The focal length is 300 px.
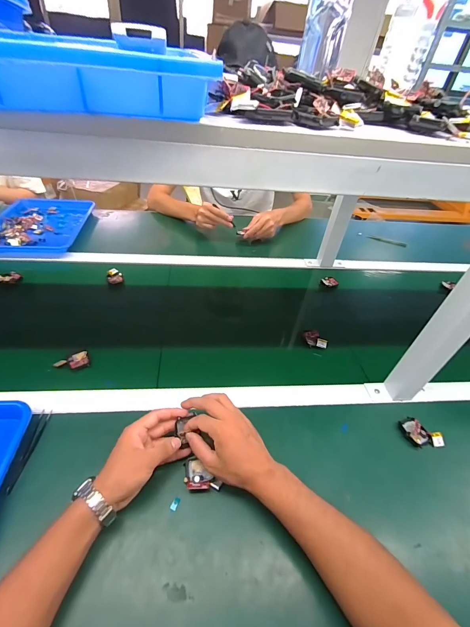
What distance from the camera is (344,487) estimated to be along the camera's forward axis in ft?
1.479

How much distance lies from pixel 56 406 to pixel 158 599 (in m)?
0.302

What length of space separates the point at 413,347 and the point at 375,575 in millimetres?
324

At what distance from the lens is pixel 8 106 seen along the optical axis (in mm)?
225

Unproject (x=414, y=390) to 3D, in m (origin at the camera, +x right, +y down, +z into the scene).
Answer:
(0.316, 0.136, 0.529)

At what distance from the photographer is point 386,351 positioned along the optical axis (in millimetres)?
656

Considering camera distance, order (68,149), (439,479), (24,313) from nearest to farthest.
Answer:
(68,149)
(439,479)
(24,313)

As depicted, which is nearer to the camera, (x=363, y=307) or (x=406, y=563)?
(x=406, y=563)

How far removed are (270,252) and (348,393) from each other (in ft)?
1.898

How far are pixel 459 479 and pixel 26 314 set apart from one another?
3.993 feet

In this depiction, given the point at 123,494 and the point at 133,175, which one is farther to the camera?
the point at 123,494

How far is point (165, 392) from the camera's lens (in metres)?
0.532

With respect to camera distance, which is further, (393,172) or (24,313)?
(24,313)

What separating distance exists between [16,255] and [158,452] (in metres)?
0.700

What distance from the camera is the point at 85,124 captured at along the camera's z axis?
256 millimetres

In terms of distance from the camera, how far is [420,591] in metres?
0.310

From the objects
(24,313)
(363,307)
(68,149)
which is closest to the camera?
(68,149)

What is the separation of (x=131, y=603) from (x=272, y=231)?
0.839m

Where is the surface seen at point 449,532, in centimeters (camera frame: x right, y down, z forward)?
(28.9, 29.5, 40.9)

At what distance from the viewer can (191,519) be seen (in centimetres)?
39.4

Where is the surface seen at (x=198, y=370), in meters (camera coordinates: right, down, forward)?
(-0.076, 0.117, 0.608)

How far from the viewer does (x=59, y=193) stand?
2205 mm

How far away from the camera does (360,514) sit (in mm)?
429
